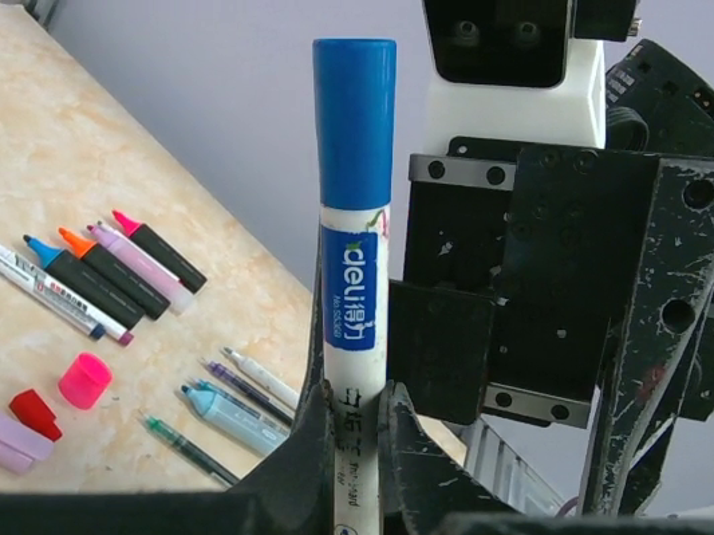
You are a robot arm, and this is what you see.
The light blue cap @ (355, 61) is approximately 15 millimetres in width.
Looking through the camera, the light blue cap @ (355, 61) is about 102 millimetres away.
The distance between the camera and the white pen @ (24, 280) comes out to 396 millimetres.
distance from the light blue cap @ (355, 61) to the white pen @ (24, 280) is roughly 375 millimetres
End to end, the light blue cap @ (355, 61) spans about 30 millimetres.
